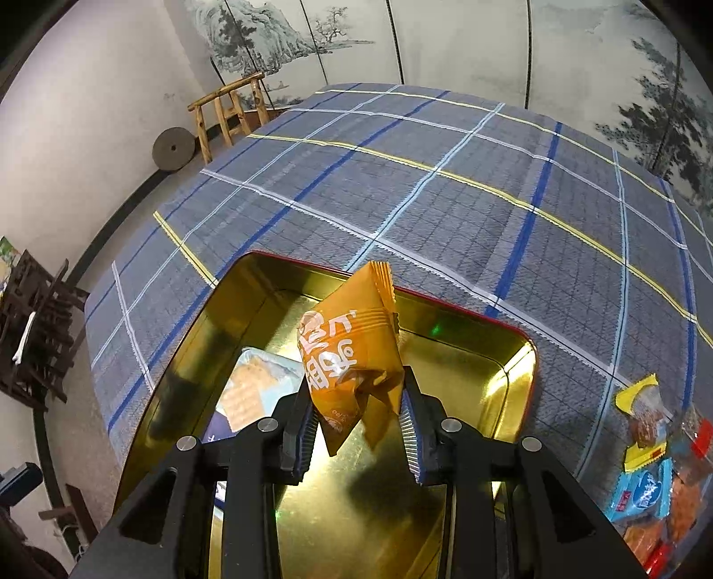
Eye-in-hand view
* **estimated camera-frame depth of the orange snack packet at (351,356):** 9.4 cm
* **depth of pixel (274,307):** 19.4 cm
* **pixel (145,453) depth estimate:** 11.5 cm
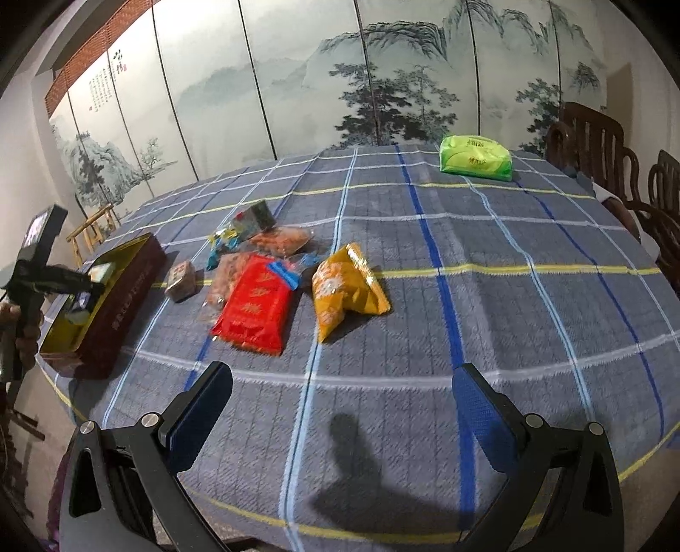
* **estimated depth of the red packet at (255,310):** 21.3 cm
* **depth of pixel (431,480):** 11.4 cm
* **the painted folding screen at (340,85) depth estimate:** 86.8 cm
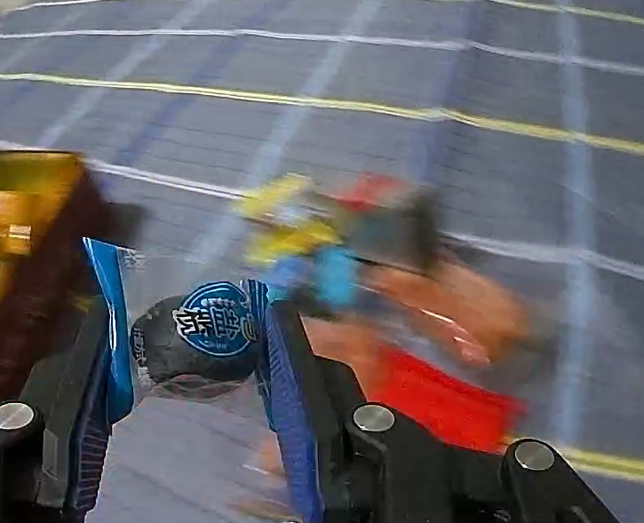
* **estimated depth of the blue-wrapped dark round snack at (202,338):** 10.8 cm
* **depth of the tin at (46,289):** 27.4 cm
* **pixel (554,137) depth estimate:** 34.8 cm
